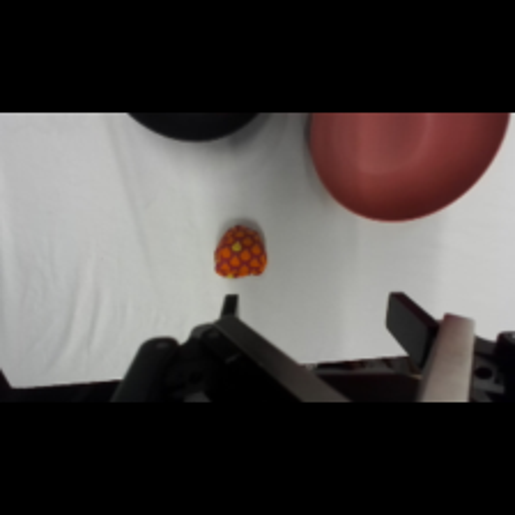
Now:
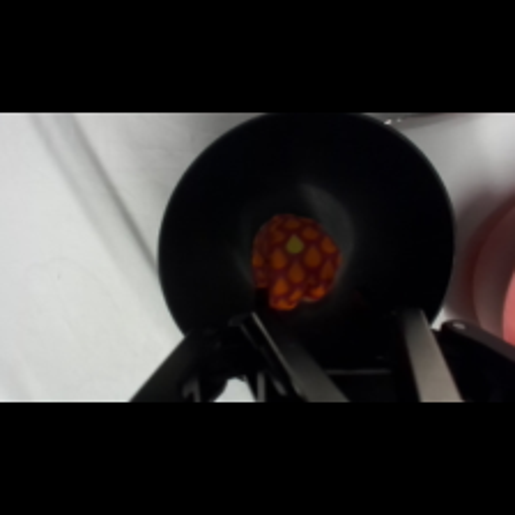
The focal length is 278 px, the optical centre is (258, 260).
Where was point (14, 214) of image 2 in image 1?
out of view
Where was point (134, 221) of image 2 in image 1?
out of view
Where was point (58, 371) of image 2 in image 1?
out of view
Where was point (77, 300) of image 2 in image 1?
out of view
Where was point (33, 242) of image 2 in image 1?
out of view
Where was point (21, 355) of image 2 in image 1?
out of view
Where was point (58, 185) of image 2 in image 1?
out of view
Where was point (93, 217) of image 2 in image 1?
out of view
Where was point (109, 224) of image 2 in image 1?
out of view
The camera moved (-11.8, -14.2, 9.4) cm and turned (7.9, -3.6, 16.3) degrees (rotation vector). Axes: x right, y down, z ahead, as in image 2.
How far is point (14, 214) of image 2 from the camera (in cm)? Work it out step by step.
Same point in image 1: out of view, so can't triangulate
Depth ≈ 21.9 cm
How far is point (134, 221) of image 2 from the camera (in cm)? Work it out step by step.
Same point in image 1: out of view, so can't triangulate
Depth ≈ 21.9 cm
